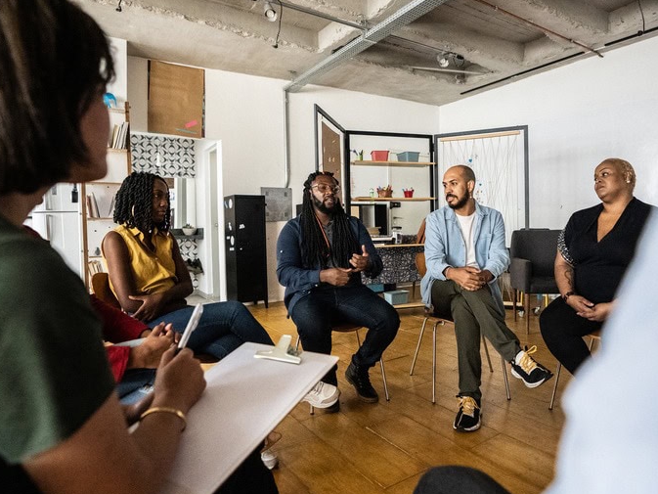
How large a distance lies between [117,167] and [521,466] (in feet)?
15.2

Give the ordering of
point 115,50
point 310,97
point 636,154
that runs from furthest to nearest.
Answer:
1. point 310,97
2. point 636,154
3. point 115,50

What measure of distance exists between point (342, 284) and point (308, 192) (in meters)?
0.73

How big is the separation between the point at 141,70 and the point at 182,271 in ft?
12.9

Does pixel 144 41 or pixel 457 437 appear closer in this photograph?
pixel 457 437

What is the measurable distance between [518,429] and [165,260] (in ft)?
6.38

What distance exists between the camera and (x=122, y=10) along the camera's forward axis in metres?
4.34

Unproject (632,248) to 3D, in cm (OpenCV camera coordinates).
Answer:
(150, 1, 216)

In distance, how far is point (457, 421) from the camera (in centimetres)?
225

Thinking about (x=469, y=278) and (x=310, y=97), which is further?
(x=310, y=97)

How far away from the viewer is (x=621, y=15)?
176 inches

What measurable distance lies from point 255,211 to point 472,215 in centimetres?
334

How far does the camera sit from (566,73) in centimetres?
540

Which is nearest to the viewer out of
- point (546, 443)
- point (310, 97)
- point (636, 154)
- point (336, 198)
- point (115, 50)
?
point (115, 50)

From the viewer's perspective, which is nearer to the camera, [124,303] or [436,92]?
[124,303]

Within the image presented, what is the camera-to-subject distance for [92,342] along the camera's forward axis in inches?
21.0

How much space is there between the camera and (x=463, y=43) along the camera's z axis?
503 cm

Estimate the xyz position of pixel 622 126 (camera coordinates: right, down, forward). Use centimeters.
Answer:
(322, -132, 481)

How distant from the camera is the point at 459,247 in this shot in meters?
2.89

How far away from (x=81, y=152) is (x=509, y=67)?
5.92 meters

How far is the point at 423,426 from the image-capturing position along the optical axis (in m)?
2.29

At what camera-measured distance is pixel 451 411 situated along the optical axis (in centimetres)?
247

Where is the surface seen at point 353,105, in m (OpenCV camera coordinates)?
(0.37, -2.03, 6.67)
